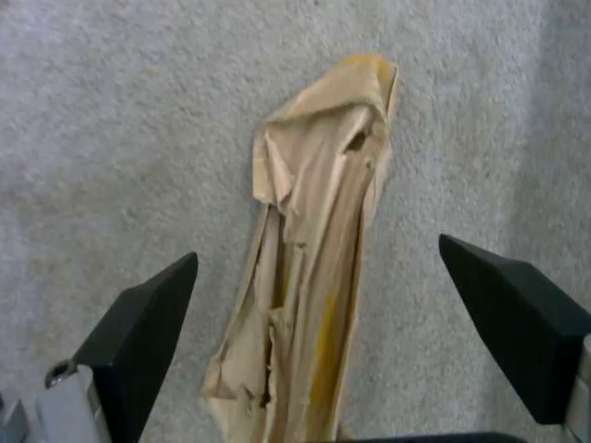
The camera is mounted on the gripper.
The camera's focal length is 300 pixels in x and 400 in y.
Input: Out of pixel [494, 65] and pixel [188, 370], which one is the farther away?
Output: Pixel [494, 65].
Input: Pixel [507, 285] and pixel [260, 386]: distance?
Output: 124 mm.
Input: distance camera pixel [260, 386]
Output: 165 mm.
Input: I'd like the distance from the camera to pixel [130, 356].
Output: 79 mm.
Input: What depth does the camera see pixel [507, 285] at?
Output: 89 mm.
Input: Please tell me the depth of pixel [516, 283] as seen from the camera.
Output: 87 mm.
Input: Can you measure pixel [516, 283] to pixel [430, 419]?
Output: 139 mm.
